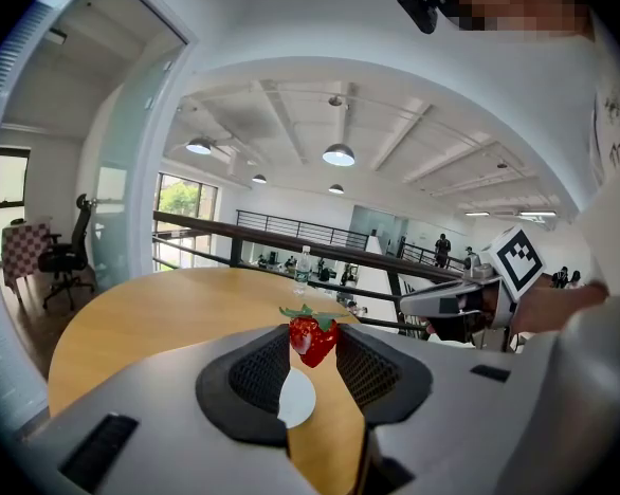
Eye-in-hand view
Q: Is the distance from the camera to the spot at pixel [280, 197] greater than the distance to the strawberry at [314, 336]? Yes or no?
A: yes
